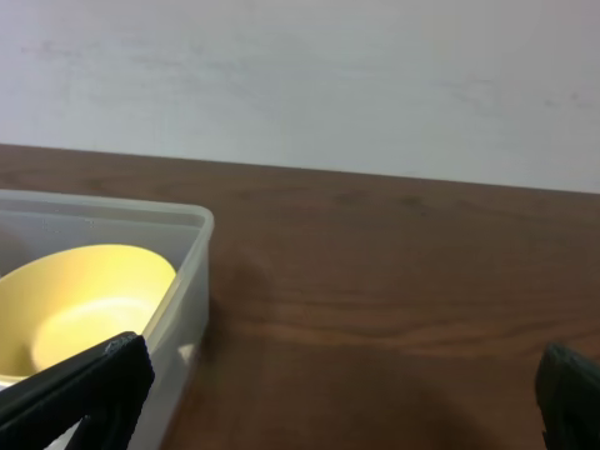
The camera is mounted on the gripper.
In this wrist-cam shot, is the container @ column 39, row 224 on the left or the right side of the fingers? left
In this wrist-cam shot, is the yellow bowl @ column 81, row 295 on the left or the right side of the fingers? left
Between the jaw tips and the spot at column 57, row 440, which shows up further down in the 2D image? the spot at column 57, row 440
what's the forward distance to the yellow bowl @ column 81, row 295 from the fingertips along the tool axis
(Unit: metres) 0.17 metres
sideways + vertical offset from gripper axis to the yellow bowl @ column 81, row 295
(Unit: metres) left 0.18 metres, down 0.10 metres
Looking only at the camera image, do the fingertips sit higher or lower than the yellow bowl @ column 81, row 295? lower
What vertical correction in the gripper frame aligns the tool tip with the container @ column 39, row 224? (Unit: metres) down 0.05 metres
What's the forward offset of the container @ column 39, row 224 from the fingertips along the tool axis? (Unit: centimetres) 20 centimetres
